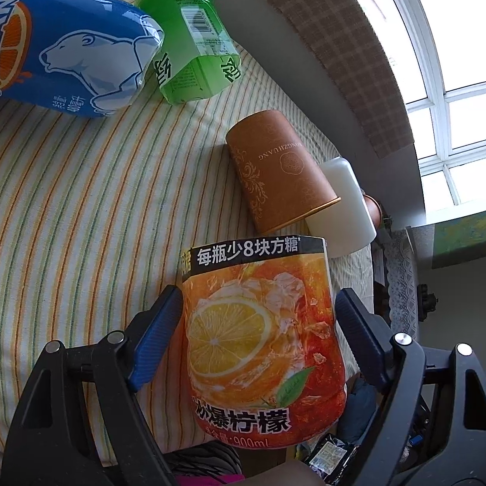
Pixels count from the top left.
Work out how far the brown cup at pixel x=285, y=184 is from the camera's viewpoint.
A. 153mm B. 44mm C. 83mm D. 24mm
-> A
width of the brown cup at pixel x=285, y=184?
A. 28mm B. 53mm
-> B
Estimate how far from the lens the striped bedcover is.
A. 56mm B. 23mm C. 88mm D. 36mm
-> C
